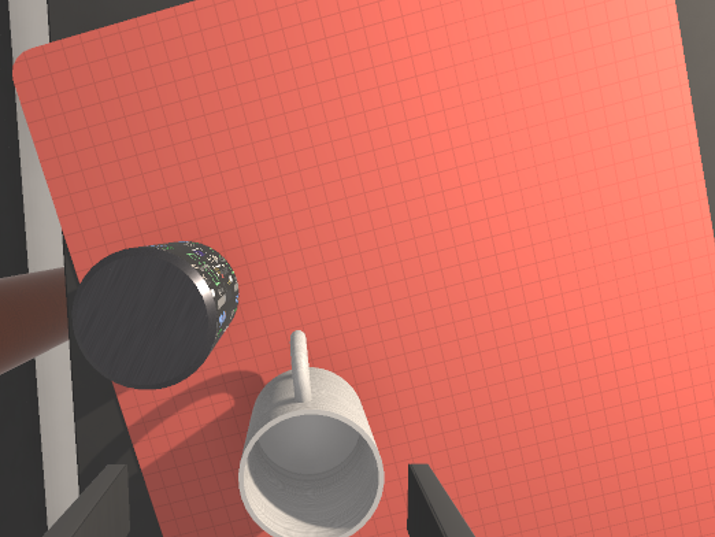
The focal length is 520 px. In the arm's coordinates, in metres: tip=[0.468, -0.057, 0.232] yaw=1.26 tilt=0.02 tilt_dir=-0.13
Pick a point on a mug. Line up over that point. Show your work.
Mug: at (310, 456)
Where the gripper would land: (283, 349)
Gap right in the picture ≈ 0.019 m
Gap up in the picture ≈ -0.079 m
Picture right, in the arm's axes = (cos(yaw), sin(yaw)) = (cos(1.26), sin(1.26)) = (0.306, 0.952)
Picture up, in the arm's axes = (-sin(yaw), cos(yaw)) = (-0.952, 0.306)
Move = gap right × picture right + gap up × picture up = 0.019 × (0.306, 0.952) + (-0.079) × (-0.952, 0.306) = (0.081, -0.006) m
Goal = tip + move = (0.468, -0.057) + (0.081, -0.006) = (0.549, -0.063) m
Distance to move = √(0.081² + (-0.006)²) = 0.081 m
Lined up before moving (within 0.02 m)? 0.081 ≥ 0.02, so no
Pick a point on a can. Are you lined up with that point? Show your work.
Can: at (154, 313)
Where the gripper would land: (283, 349)
Gap right in the picture ≈ -0.062 m
Gap up in the picture ≈ 0.046 m
Picture right, in the arm's axes = (cos(yaw), sin(yaw)) = (cos(1.26), sin(1.26)) = (0.306, 0.952)
Picture up, in the arm's axes = (-sin(yaw), cos(yaw)) = (-0.952, 0.306)
Move = gap right × picture right + gap up × picture up = -0.062 × (0.306, 0.952) + 0.046 × (-0.952, 0.306) = (-0.063, -0.045) m
Goal = tip + move = (0.468, -0.057) + (-0.063, -0.045) = (0.405, -0.102) m
Distance to move = √((-0.063)² + (-0.045)²) = 0.077 m
Lined up (within 0.02 m)? 0.077 ≥ 0.02, so no
